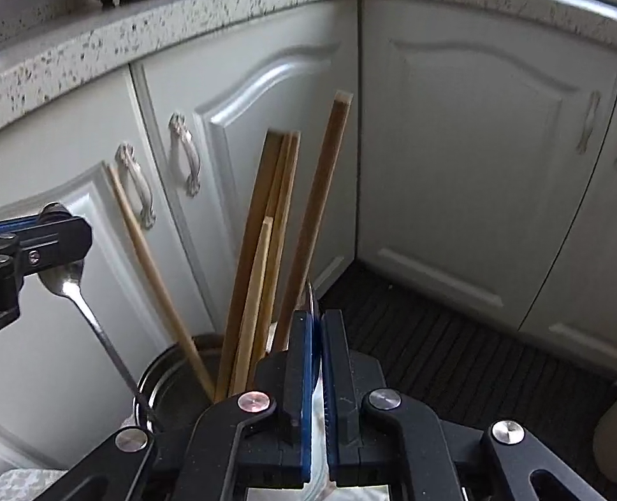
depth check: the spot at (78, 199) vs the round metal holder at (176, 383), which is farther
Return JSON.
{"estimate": "spot at (78, 199)"}
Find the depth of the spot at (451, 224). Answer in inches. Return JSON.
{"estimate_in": 31}
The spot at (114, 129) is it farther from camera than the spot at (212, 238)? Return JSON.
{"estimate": false}
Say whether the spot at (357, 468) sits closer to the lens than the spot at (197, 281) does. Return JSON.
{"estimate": true}
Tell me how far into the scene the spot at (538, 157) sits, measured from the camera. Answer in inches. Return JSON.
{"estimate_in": 22}
